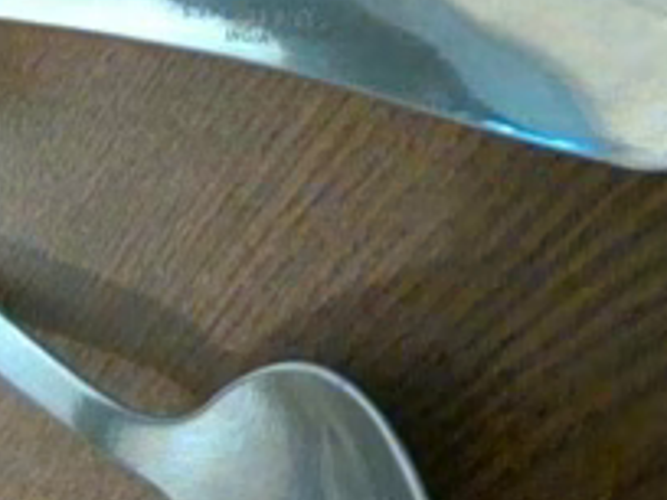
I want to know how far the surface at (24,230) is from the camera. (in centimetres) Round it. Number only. 17
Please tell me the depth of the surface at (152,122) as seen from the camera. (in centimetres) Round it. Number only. 14
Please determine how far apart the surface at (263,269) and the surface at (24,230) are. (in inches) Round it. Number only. 2
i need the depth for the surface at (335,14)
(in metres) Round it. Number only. 0.11
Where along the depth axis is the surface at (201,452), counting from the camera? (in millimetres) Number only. 130
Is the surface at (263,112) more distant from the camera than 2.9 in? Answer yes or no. Yes
